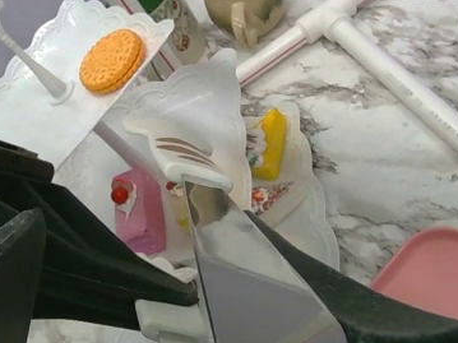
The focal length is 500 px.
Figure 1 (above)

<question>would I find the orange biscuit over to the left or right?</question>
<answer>left</answer>
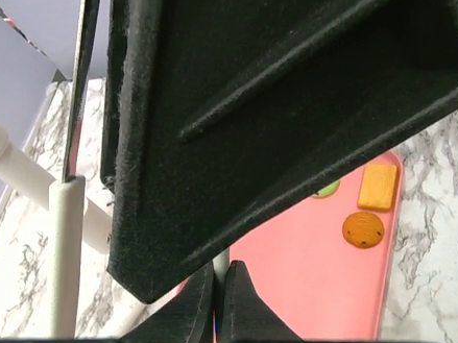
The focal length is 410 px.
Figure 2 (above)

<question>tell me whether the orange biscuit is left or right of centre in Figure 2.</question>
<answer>right</answer>
